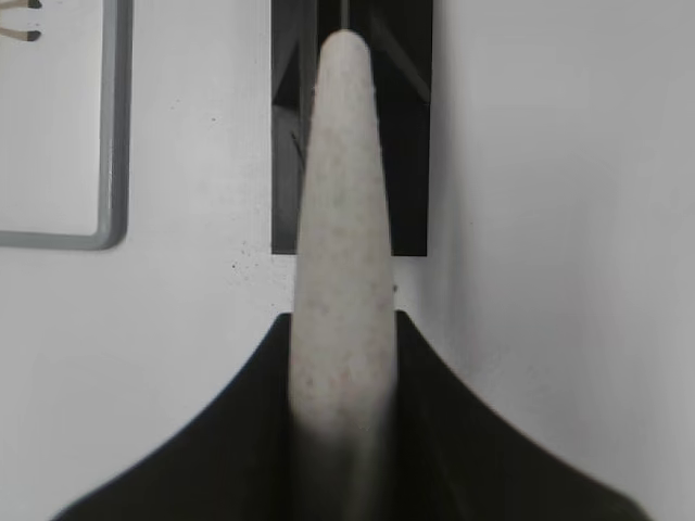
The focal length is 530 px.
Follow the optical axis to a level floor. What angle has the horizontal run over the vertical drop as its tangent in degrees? 7 degrees
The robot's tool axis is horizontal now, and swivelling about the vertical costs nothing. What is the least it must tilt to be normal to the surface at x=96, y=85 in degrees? 88 degrees
